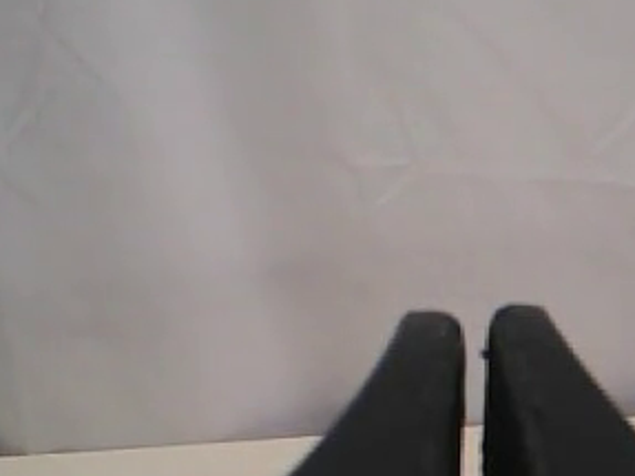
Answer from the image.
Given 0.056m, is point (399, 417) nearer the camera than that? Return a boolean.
False
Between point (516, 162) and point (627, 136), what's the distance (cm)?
About 7.8cm.
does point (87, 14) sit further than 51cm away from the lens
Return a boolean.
True
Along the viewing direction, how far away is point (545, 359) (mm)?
About 101mm.
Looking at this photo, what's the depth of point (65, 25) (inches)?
About 30.7in.
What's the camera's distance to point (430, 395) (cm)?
About 9.5cm.
